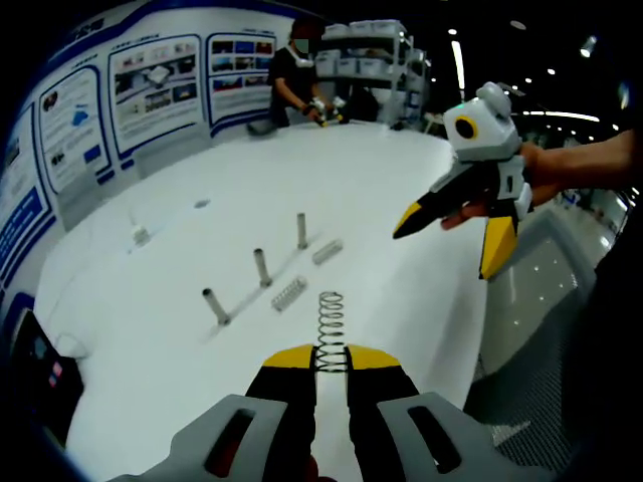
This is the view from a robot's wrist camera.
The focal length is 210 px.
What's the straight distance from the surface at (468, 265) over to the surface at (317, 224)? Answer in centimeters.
28 cm or so.

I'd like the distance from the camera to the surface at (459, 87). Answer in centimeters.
Depth: 402 cm.

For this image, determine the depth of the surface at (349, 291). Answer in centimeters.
The camera is 27 cm from the surface at (349, 291).

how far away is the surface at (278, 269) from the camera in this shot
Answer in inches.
Estimated at 12 in.

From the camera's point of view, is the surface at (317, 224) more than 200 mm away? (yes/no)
Yes

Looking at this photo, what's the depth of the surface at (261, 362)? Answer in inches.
I'd say 8 in.

